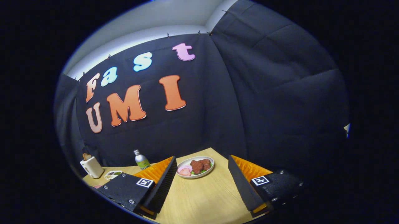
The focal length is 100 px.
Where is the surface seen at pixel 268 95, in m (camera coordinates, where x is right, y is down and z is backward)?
(0.372, -0.132, -0.476)

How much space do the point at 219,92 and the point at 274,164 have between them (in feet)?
2.385

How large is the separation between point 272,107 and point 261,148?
0.319 metres

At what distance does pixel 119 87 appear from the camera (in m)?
0.616

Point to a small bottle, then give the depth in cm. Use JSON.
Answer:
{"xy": [141, 160], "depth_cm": 36.8}

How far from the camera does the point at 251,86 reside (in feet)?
1.854

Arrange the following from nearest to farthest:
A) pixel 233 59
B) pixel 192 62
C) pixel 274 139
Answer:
pixel 274 139 → pixel 233 59 → pixel 192 62

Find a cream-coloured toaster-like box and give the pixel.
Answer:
[91,166]

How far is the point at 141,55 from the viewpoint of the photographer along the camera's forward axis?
65.3 centimetres

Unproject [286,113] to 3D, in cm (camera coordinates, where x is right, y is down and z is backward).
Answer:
(43.6, -1.8, -39.0)

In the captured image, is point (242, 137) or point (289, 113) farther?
point (242, 137)

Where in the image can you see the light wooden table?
[199, 202]

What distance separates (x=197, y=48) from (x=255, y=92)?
728mm

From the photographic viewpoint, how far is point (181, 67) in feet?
2.441

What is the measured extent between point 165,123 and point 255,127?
2.061 ft

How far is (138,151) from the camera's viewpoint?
391 mm

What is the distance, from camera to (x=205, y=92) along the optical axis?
0.795m

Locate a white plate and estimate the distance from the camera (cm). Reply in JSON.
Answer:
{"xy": [191, 176], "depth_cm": 35.0}

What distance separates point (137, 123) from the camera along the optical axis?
2.171 ft

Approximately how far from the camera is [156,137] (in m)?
0.698

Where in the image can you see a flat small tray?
(112, 175)

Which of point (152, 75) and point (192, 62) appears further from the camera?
point (192, 62)
